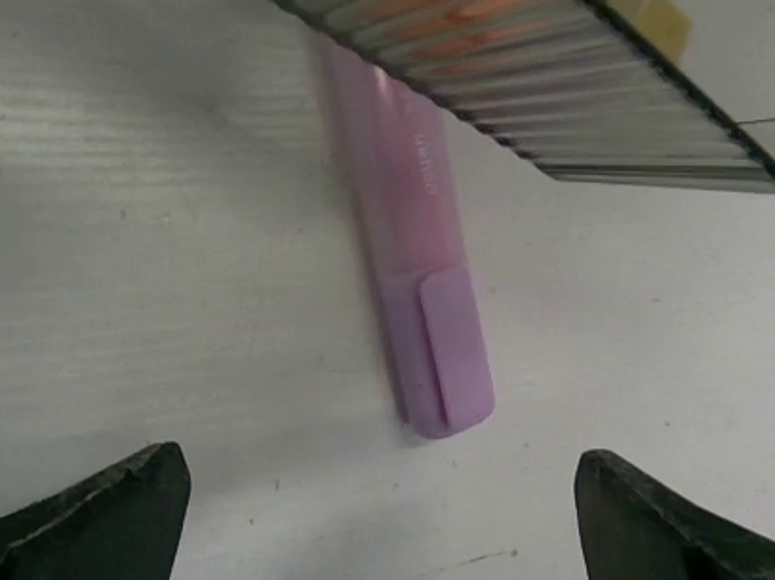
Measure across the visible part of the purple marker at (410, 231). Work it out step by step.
True size ≈ 2.3 cm
Edges: (367, 241), (458, 221)
Size in the image = √((458 − 367)² + (241 − 221)²) = 93 px
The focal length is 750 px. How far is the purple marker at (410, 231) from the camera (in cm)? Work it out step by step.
Distance from the camera = focal length × true size ÷ size in the image = 750 × 2.3 ÷ 93 = 18.5 cm
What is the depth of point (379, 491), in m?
0.202
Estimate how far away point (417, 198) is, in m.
0.176
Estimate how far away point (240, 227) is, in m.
0.168
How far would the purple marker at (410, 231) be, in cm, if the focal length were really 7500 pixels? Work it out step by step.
Distance from the camera = focal length × true size ÷ size in the image = 7500 × 2.3 ÷ 93 = 185.5 cm
